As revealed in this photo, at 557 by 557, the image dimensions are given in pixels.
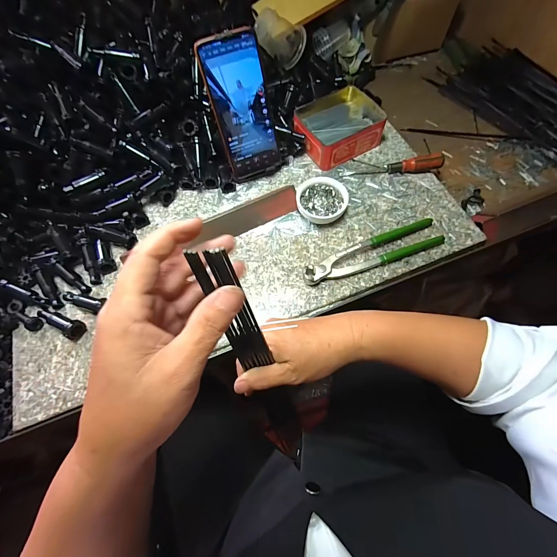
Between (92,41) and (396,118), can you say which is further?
(396,118)

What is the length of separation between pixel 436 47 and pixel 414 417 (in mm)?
759

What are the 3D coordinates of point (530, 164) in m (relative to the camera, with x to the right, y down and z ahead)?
(0.432, -0.195, 0.493)

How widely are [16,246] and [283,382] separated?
1.387 ft

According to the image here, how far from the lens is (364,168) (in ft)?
1.538

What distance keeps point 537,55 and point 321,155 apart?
0.486m

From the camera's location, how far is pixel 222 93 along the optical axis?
37.3cm

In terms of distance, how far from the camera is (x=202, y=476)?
42.6cm

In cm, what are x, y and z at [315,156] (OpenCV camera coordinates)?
(6.0, -19.7, 46.7)

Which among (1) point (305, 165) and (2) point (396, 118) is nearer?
(1) point (305, 165)

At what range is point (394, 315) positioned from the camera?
269 millimetres

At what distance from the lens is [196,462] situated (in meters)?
0.432

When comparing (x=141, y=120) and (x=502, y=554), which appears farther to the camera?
(x=141, y=120)

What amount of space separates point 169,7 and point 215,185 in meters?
0.278

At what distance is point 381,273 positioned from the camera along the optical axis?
0.387 meters

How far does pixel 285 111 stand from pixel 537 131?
0.433m

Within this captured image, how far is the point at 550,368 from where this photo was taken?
24.0 cm

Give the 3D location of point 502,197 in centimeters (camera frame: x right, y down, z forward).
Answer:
(35.8, -12.9, 46.0)

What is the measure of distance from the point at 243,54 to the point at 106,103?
231mm

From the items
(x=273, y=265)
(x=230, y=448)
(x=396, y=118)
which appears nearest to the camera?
(x=273, y=265)

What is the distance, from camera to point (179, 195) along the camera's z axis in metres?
0.461

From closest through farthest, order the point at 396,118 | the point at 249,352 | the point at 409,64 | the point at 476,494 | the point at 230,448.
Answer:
the point at 476,494 → the point at 249,352 → the point at 230,448 → the point at 396,118 → the point at 409,64

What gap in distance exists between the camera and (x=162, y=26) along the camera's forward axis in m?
0.437
